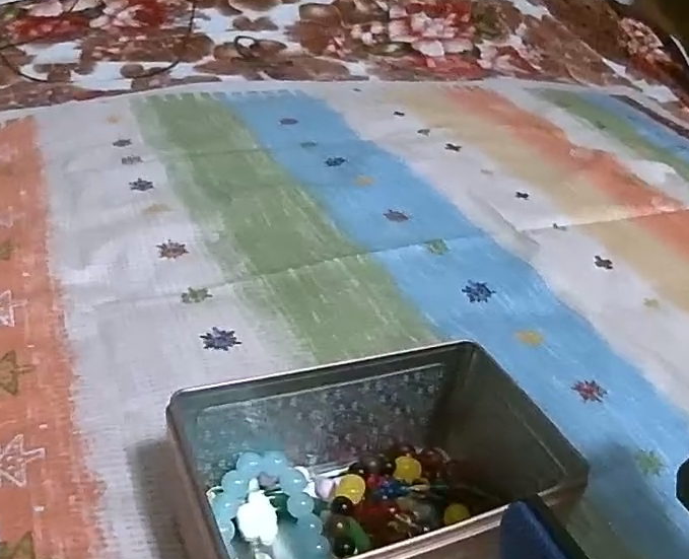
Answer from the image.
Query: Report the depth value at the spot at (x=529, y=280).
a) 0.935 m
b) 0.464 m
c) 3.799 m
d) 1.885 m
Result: b) 0.464 m
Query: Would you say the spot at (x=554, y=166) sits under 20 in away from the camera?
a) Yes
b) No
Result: b) No
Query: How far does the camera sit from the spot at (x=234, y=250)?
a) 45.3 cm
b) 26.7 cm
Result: a) 45.3 cm
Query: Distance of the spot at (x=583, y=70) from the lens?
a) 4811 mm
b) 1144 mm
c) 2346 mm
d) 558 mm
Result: b) 1144 mm
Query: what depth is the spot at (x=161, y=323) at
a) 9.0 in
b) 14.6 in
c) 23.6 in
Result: b) 14.6 in
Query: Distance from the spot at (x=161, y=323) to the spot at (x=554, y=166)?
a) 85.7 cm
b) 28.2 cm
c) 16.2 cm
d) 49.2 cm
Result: d) 49.2 cm
